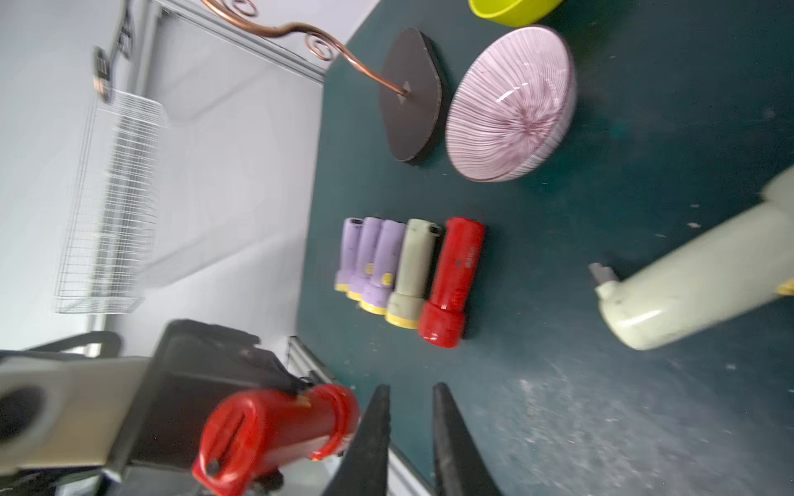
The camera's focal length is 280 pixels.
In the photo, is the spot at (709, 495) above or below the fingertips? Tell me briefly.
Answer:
The spot at (709, 495) appears below the fingertips in the photo.
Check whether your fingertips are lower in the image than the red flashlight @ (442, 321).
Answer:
Yes.
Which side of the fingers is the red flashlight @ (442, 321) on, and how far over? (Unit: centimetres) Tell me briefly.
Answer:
Best guess: 3.4 centimetres to the right.
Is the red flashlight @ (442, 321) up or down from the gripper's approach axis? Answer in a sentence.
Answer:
It's down.
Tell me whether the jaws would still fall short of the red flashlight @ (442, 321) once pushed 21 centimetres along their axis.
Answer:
no
